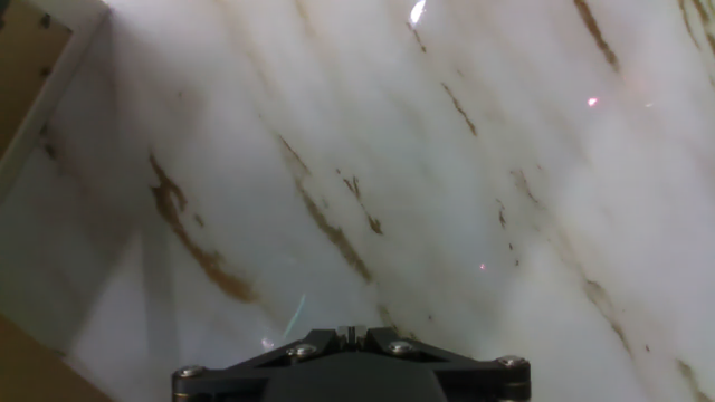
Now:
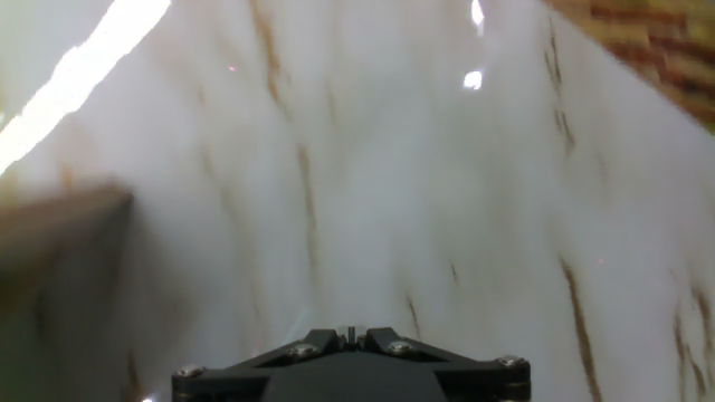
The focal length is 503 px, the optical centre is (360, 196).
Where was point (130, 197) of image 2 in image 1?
[107, 7]
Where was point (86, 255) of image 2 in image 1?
[81, 81]
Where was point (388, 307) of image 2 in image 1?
[392, 40]
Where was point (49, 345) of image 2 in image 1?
[71, 178]
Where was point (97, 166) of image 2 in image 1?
out of view
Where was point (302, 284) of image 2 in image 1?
[302, 44]
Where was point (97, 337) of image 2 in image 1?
[117, 156]
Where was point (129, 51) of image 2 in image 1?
out of view
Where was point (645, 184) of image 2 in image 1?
out of view
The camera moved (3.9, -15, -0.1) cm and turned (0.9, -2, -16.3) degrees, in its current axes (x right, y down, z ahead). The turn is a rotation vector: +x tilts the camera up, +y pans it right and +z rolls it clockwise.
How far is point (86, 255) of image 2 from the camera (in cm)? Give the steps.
Same point in image 1: (81, 81)
Lens distortion: small
With the camera's turn undone = (81, 81) rotated by (-0.9, 2, 16.3) degrees = (146, 22)
Parallax in y = 22 − 255 = -233 px
Pixels from centre = 22 − 196 = -174 px
Depth = (focal length × move down − pixels from centre × move ahead) ÷ parallax = (503 × (-15) − (-174) × (-0.1)) ÷ (-233) = (-7545 − 17.4) ÷ (-233) = -7562.4 ÷ (-233) = 32.5 cm
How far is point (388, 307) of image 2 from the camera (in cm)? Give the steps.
Same point in image 1: (392, 40)
Lens distortion: small
With the camera's turn undone = (392, 40) rotated by (-0.9, 2, 16.3) degrees = (451, 66)
Parallax in y = 66 − 307 = -241 px
Pixels from centre = 66 − 196 = -130 px
Depth = (focal length × move down − pixels from centre × move ahead) ÷ parallax = (503 × (-15) − (-130) × (-0.1)) ÷ (-241) = (-7545 − 13) ÷ (-241) = -7558 ÷ (-241) = 31.4 cm
